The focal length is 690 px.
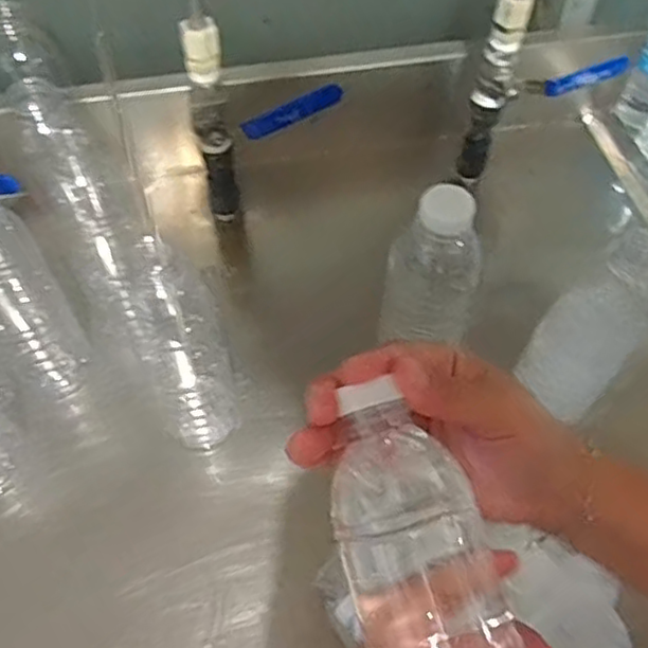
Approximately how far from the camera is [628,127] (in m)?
0.756

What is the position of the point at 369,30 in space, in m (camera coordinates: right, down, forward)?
(0.047, -0.308, 0.719)

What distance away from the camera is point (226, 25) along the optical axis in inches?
27.83

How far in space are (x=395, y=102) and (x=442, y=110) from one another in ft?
0.170

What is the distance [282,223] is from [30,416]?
36.7cm

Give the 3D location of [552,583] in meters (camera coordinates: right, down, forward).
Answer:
(0.143, 0.162, 0.428)

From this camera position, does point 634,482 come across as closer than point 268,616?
Yes

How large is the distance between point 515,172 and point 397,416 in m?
0.554

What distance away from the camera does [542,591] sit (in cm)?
42.9

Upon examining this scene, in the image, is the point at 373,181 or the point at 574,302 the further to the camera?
the point at 373,181

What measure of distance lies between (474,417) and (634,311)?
20.9 centimetres

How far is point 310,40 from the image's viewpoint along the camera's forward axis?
72.3 cm

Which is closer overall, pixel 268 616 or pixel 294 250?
pixel 268 616

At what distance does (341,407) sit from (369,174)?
0.549m

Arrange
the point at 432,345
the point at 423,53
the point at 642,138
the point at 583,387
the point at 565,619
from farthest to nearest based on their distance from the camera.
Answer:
1. the point at 642,138
2. the point at 423,53
3. the point at 583,387
4. the point at 565,619
5. the point at 432,345

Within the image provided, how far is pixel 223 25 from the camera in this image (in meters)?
0.710

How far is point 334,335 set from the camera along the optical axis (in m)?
0.850

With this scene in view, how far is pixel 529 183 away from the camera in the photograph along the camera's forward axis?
76.6 cm

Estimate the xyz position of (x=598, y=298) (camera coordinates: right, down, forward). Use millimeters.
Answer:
(184, -17, 459)

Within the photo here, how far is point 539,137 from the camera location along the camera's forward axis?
0.737m

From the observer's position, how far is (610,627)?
43.0 centimetres

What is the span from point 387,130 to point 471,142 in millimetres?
130

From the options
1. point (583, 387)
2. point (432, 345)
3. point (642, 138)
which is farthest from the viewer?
point (642, 138)
